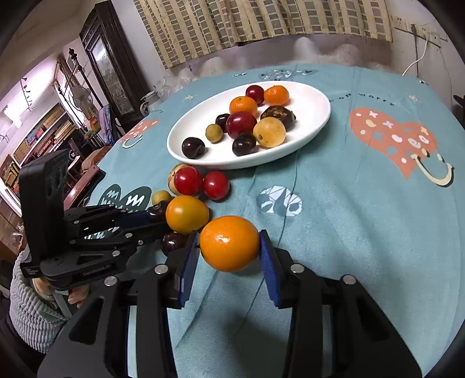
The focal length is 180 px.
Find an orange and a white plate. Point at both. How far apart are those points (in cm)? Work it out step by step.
Orange: pixel (230, 240), depth: about 10.1 cm
White plate: pixel (310, 106), depth: about 23.3 cm
Offset across the image: about 20.0 cm
Depth offset = 23.3 - 10.1 = 13.2 cm
Distance = sqrt(offset across the image^2 + depth offset^2) = sqrt(20.0^2 + 13.2^2) = 24.0 cm
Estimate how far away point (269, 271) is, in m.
0.08
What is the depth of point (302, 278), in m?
0.07
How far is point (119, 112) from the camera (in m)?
1.47
